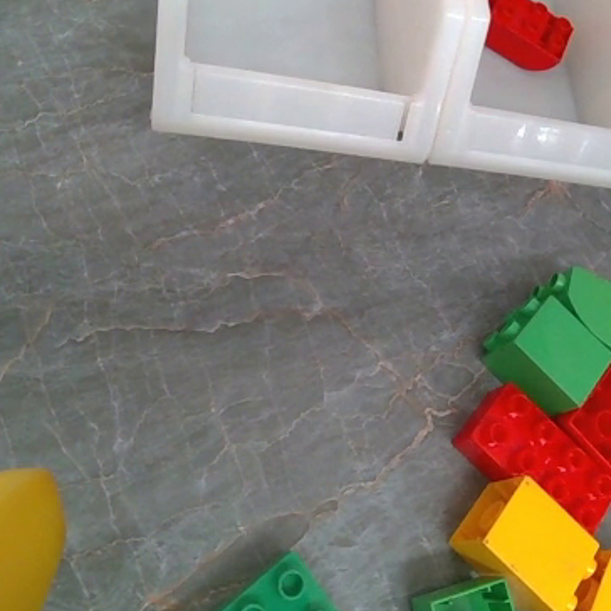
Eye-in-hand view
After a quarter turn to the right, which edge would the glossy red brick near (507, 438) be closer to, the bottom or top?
Bottom

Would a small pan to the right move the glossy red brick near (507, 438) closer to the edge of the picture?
No

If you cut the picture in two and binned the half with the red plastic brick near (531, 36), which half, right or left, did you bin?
Right

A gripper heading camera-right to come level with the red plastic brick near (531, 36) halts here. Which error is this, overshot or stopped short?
Stopped short

